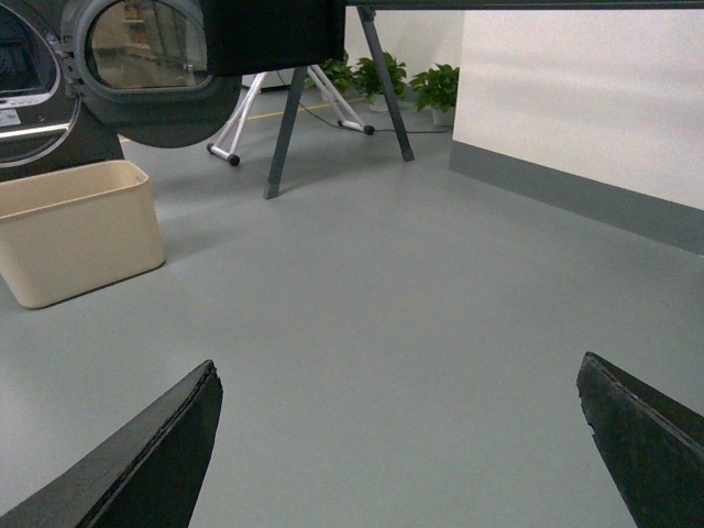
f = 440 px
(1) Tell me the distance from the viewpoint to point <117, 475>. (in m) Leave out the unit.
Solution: 0.066
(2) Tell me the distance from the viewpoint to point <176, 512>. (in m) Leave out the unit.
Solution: 0.080
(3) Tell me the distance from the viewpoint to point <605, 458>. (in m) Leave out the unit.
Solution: 0.090
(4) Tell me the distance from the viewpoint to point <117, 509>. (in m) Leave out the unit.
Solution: 0.064
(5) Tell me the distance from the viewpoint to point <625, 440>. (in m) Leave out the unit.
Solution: 0.084
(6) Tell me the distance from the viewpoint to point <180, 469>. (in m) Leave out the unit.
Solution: 0.081
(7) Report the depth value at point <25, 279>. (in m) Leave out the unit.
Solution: 0.969
